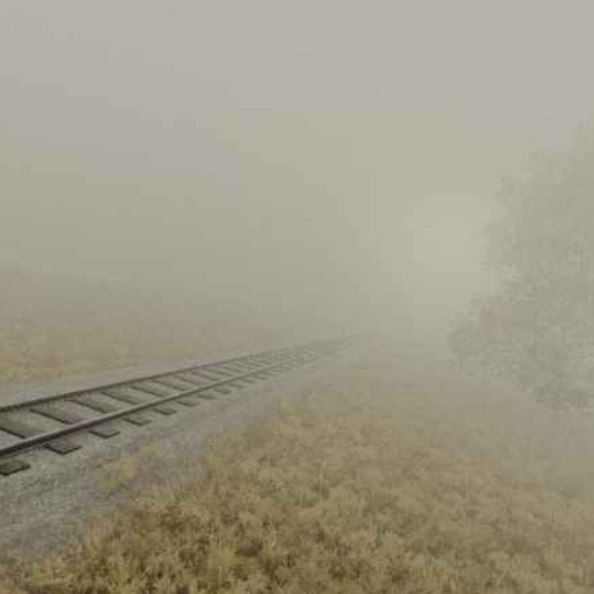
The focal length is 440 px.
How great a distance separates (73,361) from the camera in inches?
591

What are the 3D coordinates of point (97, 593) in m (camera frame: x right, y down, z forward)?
(-2.53, 3.79, 6.16)

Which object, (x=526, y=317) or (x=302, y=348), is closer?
(x=526, y=317)

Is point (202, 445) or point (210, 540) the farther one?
point (202, 445)

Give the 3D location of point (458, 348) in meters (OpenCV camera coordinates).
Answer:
(10.60, 3.36, 28.22)

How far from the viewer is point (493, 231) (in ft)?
83.8

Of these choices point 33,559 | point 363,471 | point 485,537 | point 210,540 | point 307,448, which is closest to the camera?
point 33,559

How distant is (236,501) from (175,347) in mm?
13049

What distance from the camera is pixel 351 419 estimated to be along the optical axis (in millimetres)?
15763

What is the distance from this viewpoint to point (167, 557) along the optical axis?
21.6 feet

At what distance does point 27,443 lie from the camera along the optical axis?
26.7 ft

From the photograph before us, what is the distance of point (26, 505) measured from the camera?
22.9 ft

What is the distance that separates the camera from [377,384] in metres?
22.9

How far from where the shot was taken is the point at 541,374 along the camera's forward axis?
23.1 metres

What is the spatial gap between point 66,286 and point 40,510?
32.3 m

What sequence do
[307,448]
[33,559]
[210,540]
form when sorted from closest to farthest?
[33,559] < [210,540] < [307,448]

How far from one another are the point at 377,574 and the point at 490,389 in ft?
90.1

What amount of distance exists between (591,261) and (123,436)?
23834 millimetres

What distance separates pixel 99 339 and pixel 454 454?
620 inches

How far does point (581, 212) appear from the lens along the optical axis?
22.3 m

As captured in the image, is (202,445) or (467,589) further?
(202,445)

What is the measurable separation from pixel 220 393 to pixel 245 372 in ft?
12.0
